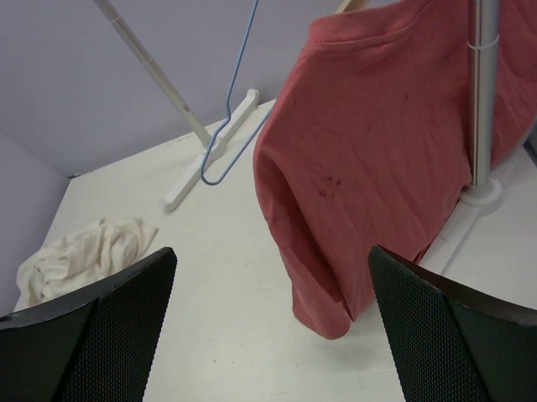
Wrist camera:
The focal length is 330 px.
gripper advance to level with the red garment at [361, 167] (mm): 141
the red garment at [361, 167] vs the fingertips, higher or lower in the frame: higher
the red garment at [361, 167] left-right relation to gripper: right
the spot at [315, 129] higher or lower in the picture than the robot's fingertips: higher
